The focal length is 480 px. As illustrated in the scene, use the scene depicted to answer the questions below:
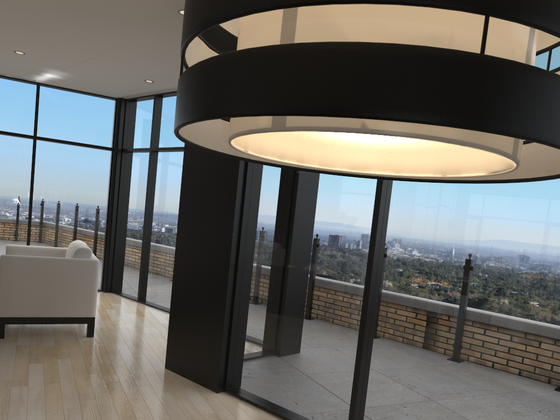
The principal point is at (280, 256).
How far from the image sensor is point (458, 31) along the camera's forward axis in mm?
485

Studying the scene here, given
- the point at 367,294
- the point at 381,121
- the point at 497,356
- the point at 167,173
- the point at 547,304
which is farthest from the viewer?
the point at 167,173

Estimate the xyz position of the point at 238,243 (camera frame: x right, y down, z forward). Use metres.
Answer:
(-0.30, -0.09, 3.48)

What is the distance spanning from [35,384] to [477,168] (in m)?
3.46

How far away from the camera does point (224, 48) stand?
3.51m

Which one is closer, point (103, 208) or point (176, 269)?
point (176, 269)

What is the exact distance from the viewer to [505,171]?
67 centimetres

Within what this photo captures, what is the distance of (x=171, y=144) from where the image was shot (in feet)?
20.0

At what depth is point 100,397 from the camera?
3.23 m

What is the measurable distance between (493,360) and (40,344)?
3656mm

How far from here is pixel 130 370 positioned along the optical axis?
3818mm

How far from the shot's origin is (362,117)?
1.39ft

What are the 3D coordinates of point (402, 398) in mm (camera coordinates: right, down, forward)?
(678, 792, 2679)

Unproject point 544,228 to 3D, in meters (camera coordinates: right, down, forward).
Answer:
(1.22, -0.13, 2.22)

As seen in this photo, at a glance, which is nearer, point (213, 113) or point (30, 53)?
point (213, 113)

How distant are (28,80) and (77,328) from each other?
3516 millimetres

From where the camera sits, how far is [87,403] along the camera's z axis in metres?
3.13

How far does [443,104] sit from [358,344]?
250cm

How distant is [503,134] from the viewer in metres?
0.43

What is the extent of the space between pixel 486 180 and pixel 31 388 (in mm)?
3351

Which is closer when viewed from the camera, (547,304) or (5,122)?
(547,304)

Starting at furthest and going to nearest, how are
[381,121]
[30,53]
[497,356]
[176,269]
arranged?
[30,53] > [176,269] > [497,356] > [381,121]

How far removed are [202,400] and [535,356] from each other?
2.14m
